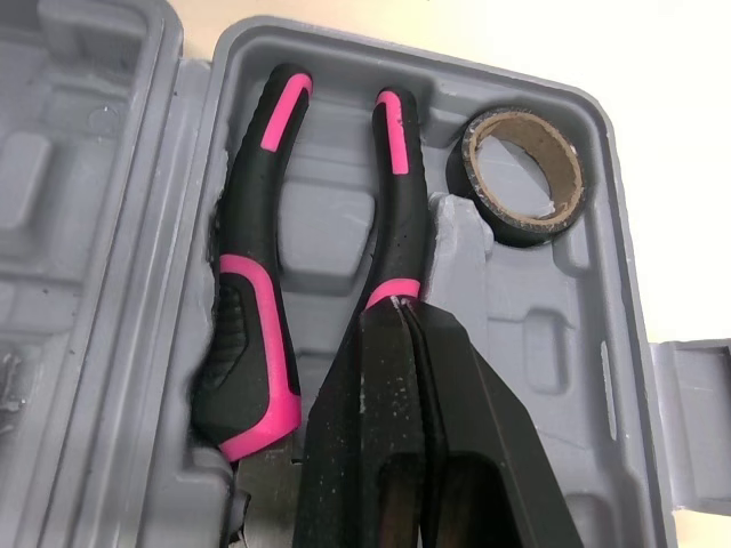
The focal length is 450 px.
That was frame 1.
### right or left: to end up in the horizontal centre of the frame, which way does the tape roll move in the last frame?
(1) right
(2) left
(2)

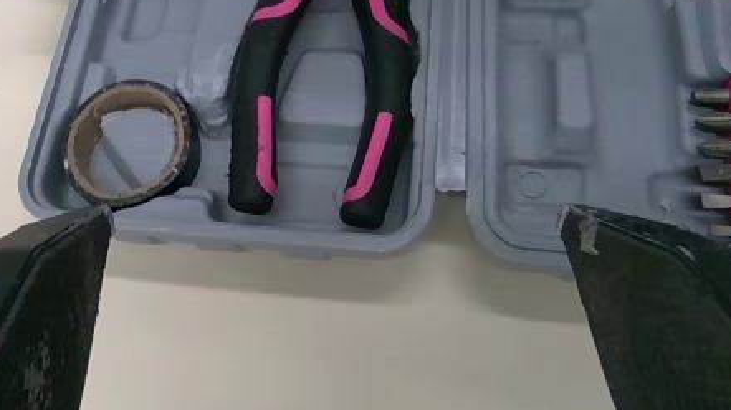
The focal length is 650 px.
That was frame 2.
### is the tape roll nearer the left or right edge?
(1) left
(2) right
(1)

